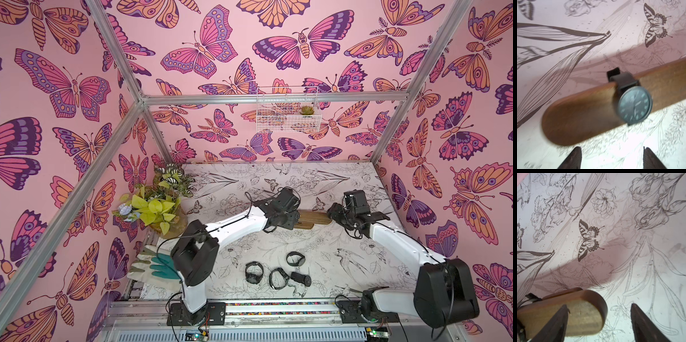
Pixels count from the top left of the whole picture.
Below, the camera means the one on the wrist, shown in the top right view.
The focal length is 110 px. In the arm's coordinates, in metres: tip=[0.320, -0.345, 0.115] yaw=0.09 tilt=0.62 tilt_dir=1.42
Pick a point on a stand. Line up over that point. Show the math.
Stand: at (581, 118)
Where the gripper would land: (603, 129)
Offset right in the picture ≈ -0.031 m
Offset up in the picture ≈ 0.027 m
Picture right, in the arm's axes = (cos(yaw), sin(yaw)) = (cos(0.09), sin(0.09)) = (0.996, 0.090)
Picture up, in the arm's axes = (-sin(yaw), cos(yaw)) = (-0.090, 0.996)
Move = offset right · picture right + offset up · picture up = -0.031 · (0.996, 0.090) + 0.027 · (-0.090, 0.996) = (-0.033, 0.024) m
New position = tip + move = (0.320, -0.345) + (-0.033, 0.024) = (0.287, -0.321) m
Length of the move = √((-0.033)² + 0.024²) = 0.041 m
Lined up before the move (within 0.02 m)? 0.041 ≥ 0.02, so no
